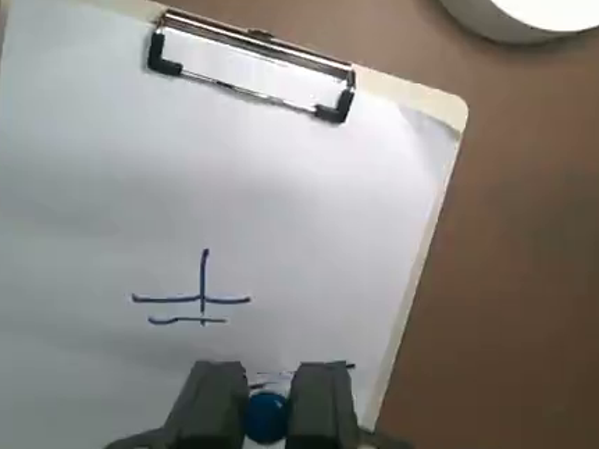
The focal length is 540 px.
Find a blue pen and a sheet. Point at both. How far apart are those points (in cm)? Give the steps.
Blue pen: pixel (266, 414), depth: about 13.2 cm
Sheet: pixel (198, 300), depth: about 26.6 cm
Gap across the image: about 4.4 cm
Depth gap = 26.6 - 13.2 = 13.4 cm
Distance = sqrt(gap across the image^2 + depth gap^2) = sqrt(4.4^2 + 13.4^2) = 14.1 cm
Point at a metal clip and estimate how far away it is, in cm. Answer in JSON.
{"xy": [252, 67], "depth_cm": 24.8}
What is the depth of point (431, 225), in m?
0.282
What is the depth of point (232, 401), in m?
0.123
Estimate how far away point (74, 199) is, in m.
0.246
